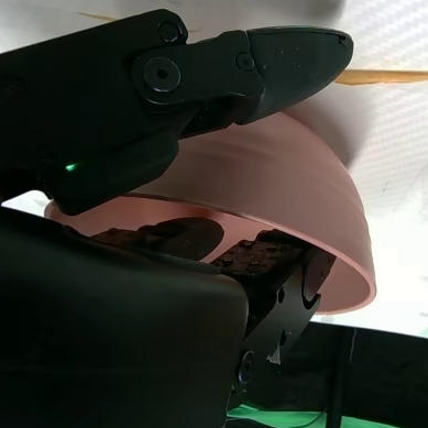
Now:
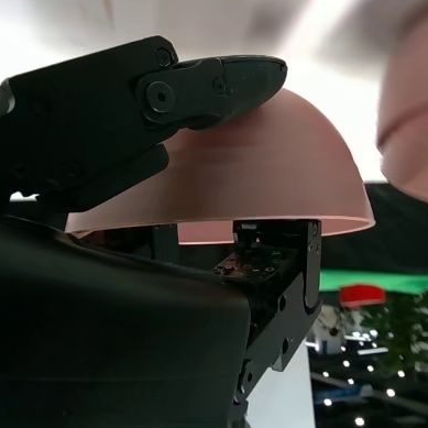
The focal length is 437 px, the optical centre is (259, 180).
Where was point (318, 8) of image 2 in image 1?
out of view
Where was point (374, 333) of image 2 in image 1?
out of view
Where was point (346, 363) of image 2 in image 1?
out of view
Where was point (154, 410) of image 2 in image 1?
on the gripper
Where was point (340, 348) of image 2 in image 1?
out of view
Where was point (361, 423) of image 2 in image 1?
out of view
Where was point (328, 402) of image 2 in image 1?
out of view
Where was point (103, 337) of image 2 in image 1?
on the gripper
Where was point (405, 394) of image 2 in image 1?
out of view
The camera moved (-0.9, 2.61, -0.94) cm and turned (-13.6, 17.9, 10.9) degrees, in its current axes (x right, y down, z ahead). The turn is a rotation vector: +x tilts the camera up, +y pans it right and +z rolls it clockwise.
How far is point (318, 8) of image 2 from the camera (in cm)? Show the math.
Same point in image 1: out of view, so can't triangulate
Depth ≈ 21.3 cm
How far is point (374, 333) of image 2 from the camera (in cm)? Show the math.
Same point in image 1: out of view, so can't triangulate
Depth ≈ 373.1 cm
